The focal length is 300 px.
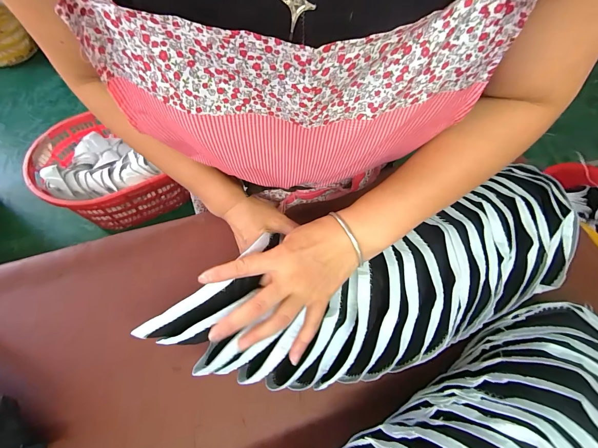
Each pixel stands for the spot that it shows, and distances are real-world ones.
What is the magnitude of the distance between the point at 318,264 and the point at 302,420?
0.259 meters

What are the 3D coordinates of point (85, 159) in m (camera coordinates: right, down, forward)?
(-0.848, -0.256, 1.205)

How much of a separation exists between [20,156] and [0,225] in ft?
1.140

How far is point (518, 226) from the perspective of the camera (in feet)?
1.331

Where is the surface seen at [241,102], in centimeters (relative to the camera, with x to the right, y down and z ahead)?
(-4.2, -8.9, 22.0)

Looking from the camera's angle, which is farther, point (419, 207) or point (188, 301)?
point (188, 301)

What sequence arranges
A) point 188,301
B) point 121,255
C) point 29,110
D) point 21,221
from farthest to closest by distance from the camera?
point 29,110, point 21,221, point 121,255, point 188,301

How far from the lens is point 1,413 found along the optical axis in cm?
35.0

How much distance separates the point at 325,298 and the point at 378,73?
8.52 inches

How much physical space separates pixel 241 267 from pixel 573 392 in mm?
353

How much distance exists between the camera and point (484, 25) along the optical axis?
0.593 ft

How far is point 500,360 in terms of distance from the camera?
0.349 meters

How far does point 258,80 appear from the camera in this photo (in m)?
0.195

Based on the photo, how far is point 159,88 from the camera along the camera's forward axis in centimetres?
20.8

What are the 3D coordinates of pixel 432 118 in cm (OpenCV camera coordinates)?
(12.3, -9.8, 28.0)

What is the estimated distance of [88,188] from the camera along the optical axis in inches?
41.18

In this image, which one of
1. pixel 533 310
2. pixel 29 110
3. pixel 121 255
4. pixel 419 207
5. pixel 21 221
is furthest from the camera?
pixel 29 110

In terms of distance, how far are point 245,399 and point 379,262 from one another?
27.4 cm

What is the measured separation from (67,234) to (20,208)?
0.244 m

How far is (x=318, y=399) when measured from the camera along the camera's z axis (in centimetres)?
43.6

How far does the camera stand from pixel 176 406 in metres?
0.415

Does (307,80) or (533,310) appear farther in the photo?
(533,310)

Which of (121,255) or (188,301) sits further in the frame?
(121,255)
